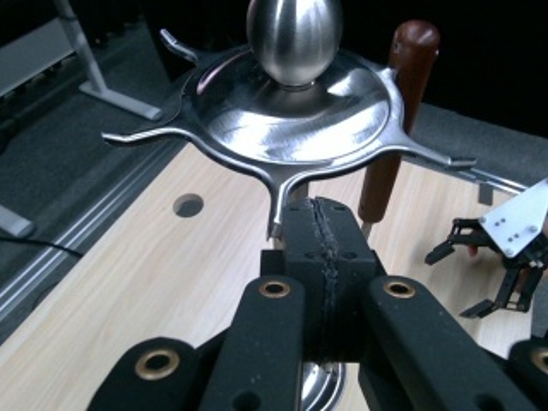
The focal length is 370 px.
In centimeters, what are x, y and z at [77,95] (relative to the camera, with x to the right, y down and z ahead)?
(-100.6, -56.8, 191.8)

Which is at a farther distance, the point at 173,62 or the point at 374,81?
the point at 173,62

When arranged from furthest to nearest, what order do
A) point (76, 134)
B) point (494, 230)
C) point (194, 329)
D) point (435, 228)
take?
point (76, 134) → point (435, 228) → point (194, 329) → point (494, 230)

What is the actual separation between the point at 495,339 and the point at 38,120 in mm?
2027

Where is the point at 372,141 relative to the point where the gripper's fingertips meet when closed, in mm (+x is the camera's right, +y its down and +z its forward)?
(24, -31, 21)

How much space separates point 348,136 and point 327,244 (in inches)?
2.40

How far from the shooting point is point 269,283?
7.4 centimetres

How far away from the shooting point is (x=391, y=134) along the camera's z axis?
0.136m

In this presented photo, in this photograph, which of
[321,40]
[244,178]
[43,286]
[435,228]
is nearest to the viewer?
[321,40]

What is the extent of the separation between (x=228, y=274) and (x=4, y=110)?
6.269ft

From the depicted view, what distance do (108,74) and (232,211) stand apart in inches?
71.79

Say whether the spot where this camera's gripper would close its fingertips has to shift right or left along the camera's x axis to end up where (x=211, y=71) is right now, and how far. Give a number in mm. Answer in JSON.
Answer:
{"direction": "left", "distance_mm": 38}

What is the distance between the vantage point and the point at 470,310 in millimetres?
443

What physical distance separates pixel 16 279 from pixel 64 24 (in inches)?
42.42

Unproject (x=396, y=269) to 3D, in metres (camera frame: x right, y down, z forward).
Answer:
(0.177, 0.093, 0.532)

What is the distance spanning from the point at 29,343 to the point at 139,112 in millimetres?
1487

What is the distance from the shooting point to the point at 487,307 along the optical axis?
16.99 inches

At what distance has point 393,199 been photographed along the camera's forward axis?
60.8cm

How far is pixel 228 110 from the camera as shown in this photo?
0.467ft

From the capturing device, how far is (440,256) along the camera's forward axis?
49.8cm

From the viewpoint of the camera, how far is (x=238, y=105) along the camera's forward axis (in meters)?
0.143

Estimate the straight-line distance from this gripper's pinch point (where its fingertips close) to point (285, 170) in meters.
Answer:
0.023

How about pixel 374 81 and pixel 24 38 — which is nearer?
pixel 374 81

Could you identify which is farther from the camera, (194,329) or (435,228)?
(435,228)

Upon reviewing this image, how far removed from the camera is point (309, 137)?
0.445ft

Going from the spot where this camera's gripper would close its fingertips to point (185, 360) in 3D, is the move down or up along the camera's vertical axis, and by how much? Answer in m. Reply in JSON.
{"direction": "down", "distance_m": 0.016}

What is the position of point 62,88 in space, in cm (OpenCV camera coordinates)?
(-110.5, -61.4, 195.3)
